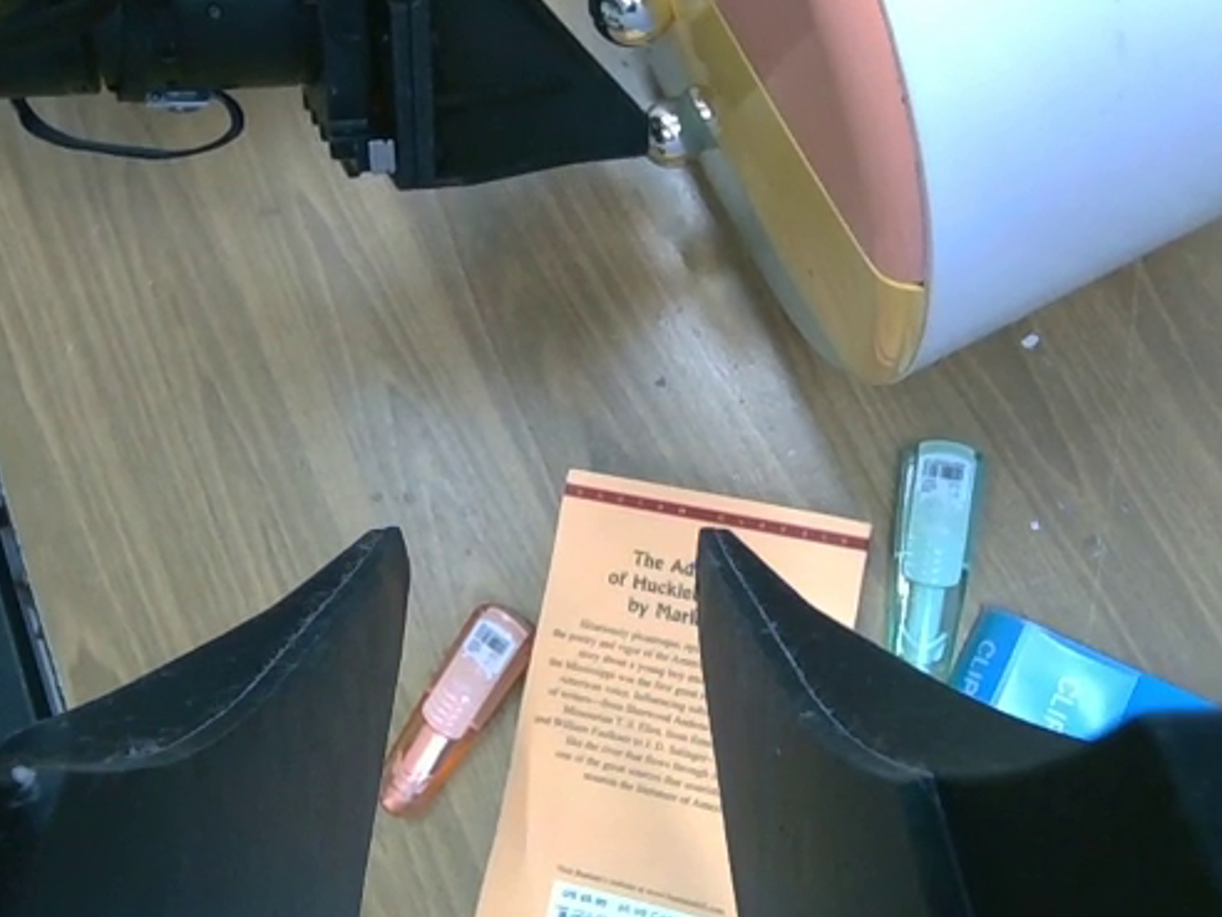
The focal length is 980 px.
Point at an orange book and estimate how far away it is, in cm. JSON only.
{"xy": [656, 769], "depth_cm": 32.7}
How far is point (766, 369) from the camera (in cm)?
36.4
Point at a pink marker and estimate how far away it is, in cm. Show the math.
Location: (453, 709)
Opposite edges: (394, 813), (515, 613)
Apparent span = √((515 - 394)² + (813 - 613)²) = 234 px
True span ≈ 8.7 cm
Distance = focal length × true span / apparent span = 980 × 8.7 / 234 = 36.4 cm
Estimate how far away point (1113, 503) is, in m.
0.330
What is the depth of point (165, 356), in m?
0.423
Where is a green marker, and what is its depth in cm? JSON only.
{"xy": [930, 545], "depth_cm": 32.7}
